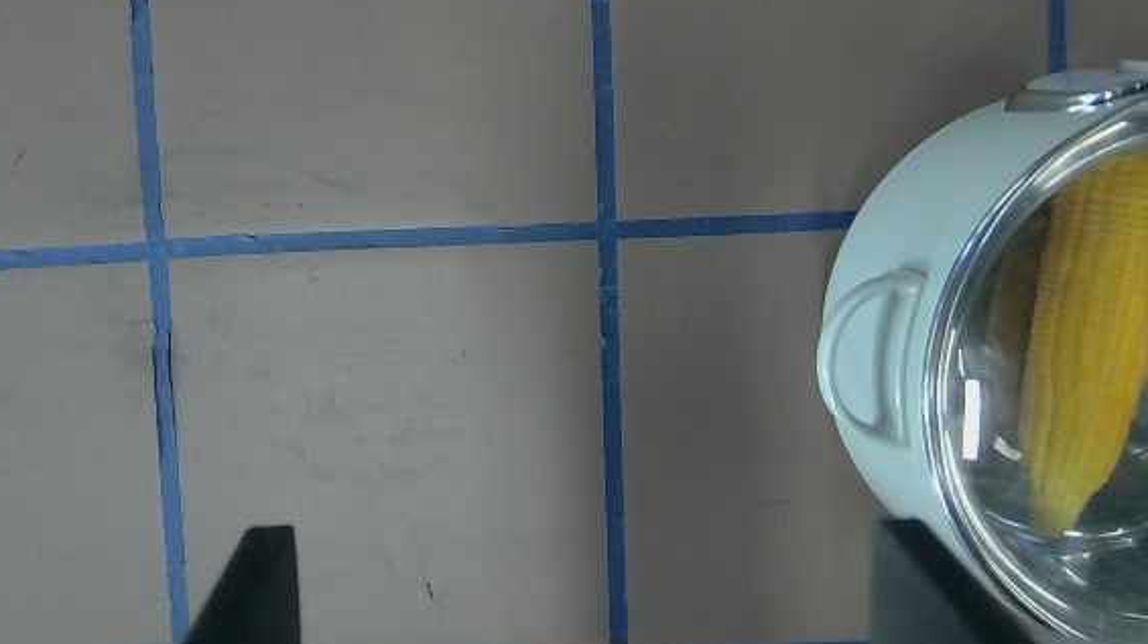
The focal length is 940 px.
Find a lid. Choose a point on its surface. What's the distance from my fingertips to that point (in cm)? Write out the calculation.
Where the fingertips would meet: pixel (576, 543), depth ≈ 16.0 cm
Lid: pixel (1033, 405), depth ≈ 44.4 cm
Ahead = object depth - fingertip depth = 44.4 - 16.0 = 28.4 cm
Right of the fingertips ≈ 23.7 cm
Down from the fingertips ≈ 3.8 cm
Total distance = √(ahead² + right² + down²) = √(28.4² + 23.7² + 3.8²) = 37.2 cm
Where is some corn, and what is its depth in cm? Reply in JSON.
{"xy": [1088, 350], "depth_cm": 42.2}
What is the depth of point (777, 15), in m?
0.494
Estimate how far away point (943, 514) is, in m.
0.374
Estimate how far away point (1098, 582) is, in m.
0.427
